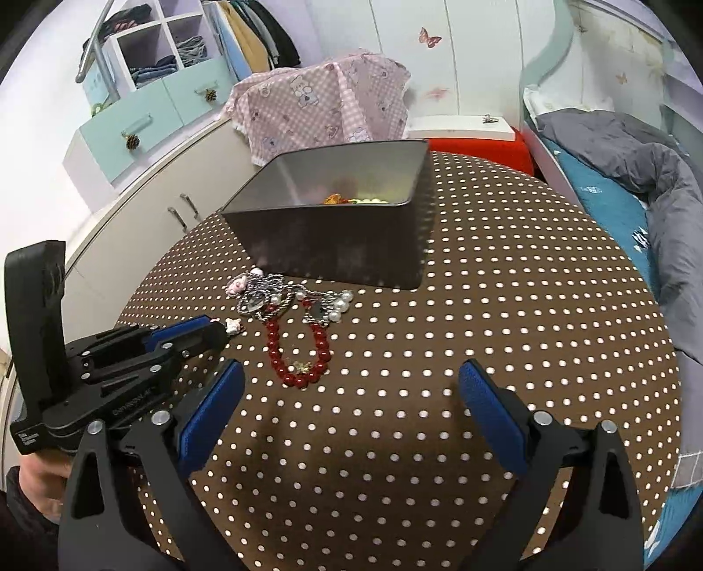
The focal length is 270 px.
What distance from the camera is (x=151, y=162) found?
0.660 metres

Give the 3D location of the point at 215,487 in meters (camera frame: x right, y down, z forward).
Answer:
(-0.082, 0.122, 0.116)

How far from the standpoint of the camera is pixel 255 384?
0.524 feet

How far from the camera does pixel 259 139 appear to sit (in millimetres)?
945

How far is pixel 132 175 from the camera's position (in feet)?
1.981

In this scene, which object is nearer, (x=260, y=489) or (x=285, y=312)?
(x=260, y=489)

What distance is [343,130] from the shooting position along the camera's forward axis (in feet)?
2.666

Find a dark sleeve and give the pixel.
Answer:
[17, 518]

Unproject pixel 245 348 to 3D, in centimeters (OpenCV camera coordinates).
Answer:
(-7.4, 4.4, 18.0)

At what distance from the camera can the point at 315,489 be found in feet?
0.363

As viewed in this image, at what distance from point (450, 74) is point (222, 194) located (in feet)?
4.320

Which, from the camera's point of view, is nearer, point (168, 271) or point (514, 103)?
point (168, 271)

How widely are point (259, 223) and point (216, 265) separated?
0.370ft

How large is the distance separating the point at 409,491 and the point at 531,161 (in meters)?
1.468

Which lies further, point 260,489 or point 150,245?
point 150,245

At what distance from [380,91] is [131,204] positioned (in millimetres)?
1066

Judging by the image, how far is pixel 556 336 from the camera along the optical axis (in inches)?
5.03

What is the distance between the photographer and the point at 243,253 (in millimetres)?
256
